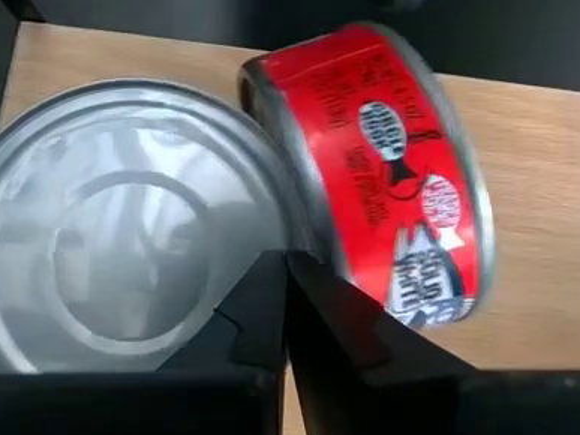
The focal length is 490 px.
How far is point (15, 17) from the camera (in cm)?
18.6
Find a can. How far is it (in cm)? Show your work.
Location: (343, 96)
Endpoints: (310, 41), (464, 317)
Apparent span = √((464 - 310)² + (317 - 41)²) = 316 px
True span ≈ 7.3 cm
Distance = focal length × true span / apparent span = 490 × 7.3 / 316 = 11.3 cm
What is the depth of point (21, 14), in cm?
18.5
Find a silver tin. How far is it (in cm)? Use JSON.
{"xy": [260, 96], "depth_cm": 11.4}
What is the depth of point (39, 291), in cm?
10.6
